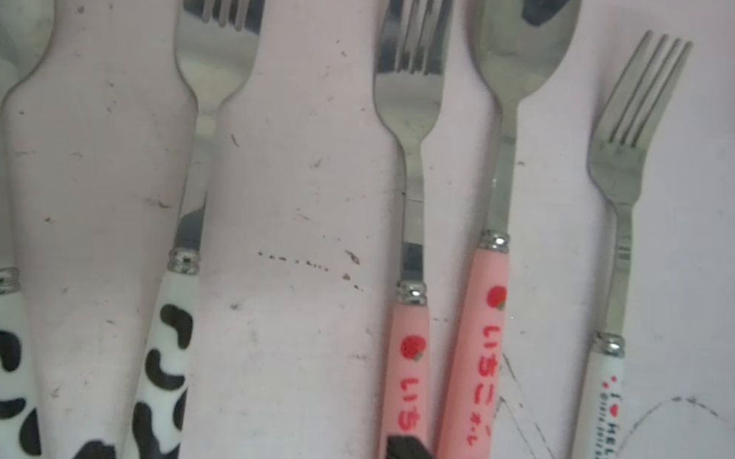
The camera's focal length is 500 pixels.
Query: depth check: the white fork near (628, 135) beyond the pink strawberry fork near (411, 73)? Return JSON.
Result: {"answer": true}
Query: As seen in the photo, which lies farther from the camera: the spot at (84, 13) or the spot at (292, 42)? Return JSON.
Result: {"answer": "spot at (292, 42)"}
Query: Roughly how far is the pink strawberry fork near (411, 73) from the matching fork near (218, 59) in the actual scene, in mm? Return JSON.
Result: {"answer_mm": 61}
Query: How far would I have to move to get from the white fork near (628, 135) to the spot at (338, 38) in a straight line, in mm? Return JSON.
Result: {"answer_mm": 111}
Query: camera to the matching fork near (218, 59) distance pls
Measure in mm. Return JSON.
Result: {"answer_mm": 135}
